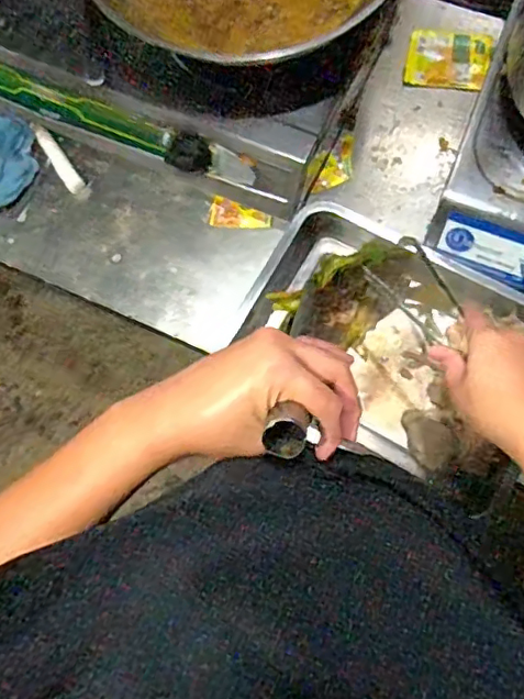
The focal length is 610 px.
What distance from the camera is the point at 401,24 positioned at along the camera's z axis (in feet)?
2.67

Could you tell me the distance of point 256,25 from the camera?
66.9 centimetres

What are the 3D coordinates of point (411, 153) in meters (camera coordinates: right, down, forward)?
(0.197, -0.259, 0.778)

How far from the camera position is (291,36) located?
66.6 centimetres

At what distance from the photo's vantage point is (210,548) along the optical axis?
28.8 centimetres

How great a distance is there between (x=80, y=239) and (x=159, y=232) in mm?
107

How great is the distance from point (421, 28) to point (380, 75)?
0.10 meters

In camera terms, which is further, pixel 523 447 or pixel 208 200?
pixel 208 200

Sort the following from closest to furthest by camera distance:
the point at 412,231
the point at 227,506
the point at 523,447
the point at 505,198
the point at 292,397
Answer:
the point at 227,506 → the point at 292,397 → the point at 523,447 → the point at 505,198 → the point at 412,231

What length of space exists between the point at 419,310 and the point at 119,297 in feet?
1.24

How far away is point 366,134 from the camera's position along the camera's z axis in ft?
2.58

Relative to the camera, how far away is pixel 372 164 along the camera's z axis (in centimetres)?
78.1

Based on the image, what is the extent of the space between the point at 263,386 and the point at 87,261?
1.709 feet

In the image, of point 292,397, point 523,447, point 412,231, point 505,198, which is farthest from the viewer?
point 412,231

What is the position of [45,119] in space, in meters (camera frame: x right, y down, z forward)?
(-0.291, -0.310, 0.809)

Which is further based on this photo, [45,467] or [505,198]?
[505,198]

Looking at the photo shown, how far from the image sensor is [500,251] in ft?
2.20

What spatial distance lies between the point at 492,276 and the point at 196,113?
40.0 centimetres

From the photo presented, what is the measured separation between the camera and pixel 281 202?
724 millimetres

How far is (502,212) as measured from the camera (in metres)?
0.65

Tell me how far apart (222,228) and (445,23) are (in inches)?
16.96

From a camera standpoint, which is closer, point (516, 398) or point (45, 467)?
point (45, 467)

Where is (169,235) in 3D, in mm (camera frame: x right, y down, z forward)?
(-120, -149, 792)
